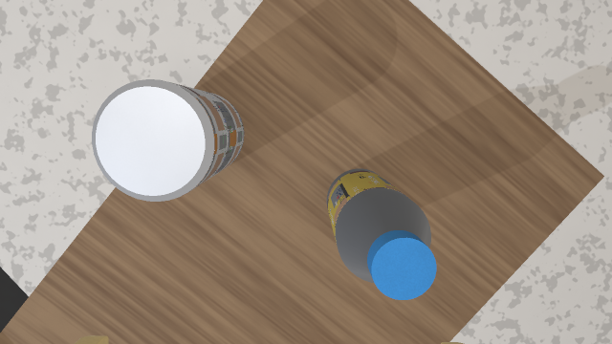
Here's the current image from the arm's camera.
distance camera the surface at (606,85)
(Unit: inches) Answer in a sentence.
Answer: The camera is separated from the surface at (606,85) by 13.4 inches.
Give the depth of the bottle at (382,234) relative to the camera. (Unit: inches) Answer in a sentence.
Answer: The camera sees the bottle at (382,234) at a depth of 8.2 inches.
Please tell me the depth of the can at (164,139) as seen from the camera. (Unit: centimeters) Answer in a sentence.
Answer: The estimated depth of the can at (164,139) from the camera is 22.2 centimeters.
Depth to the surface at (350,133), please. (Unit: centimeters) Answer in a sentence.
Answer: The range from the camera to the surface at (350,133) is 34.4 centimeters.
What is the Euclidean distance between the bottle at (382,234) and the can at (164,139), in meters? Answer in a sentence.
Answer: The vector from the bottle at (382,234) to the can at (164,139) has a length of 0.123 meters.
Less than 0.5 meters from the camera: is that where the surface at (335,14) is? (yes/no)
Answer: Yes.
